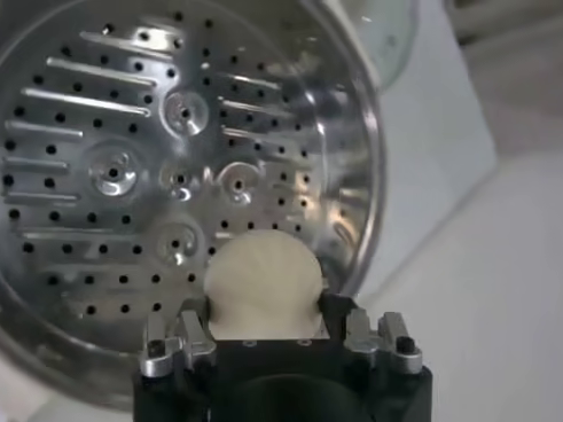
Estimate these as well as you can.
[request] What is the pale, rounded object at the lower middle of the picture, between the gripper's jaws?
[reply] It looks like a pale, smooth bun.
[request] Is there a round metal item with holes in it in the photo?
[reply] Yes, there is a round metal item with many holes in it.
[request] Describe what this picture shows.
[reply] A black gripper holds a pale, rounded item that looks like a bun over a shiny metal steamer tray full of holes, with white surfaces to the right.
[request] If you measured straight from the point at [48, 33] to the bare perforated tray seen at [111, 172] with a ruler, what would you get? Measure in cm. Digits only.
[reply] 10
